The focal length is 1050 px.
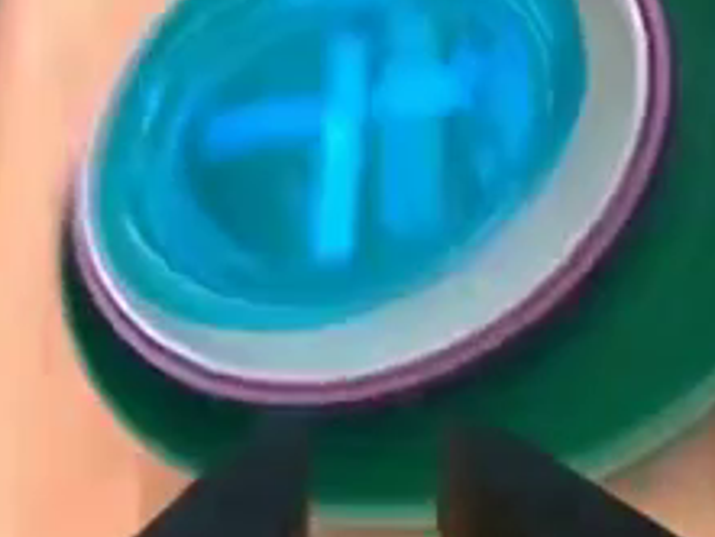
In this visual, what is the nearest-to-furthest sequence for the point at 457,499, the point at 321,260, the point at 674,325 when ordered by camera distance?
the point at 457,499, the point at 674,325, the point at 321,260

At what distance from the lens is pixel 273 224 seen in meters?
0.332

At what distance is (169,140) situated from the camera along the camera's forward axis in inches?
14.25

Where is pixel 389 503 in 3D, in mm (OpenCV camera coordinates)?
(8, 60, 267)

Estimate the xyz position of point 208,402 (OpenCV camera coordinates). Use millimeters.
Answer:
(-43, 39, 298)

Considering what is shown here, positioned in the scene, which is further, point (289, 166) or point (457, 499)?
point (289, 166)

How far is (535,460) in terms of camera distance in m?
0.094

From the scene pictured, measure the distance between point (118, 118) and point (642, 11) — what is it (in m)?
0.178

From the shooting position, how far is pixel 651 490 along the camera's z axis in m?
0.305

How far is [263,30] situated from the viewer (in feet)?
1.232

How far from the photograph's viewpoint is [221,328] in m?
0.305

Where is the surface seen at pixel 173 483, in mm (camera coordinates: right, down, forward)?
(-64, 75, 358)

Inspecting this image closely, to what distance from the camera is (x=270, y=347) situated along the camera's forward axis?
0.296 m

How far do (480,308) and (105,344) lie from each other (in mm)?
119

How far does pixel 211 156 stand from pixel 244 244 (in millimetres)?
44

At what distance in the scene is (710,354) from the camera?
25.7 cm

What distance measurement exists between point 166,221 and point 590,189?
0.135 m

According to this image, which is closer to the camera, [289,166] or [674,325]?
[674,325]

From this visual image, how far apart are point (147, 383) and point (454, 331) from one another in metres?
0.095

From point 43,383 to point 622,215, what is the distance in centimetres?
23.2

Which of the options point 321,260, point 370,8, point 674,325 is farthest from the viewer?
point 370,8

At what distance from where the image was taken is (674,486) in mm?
303
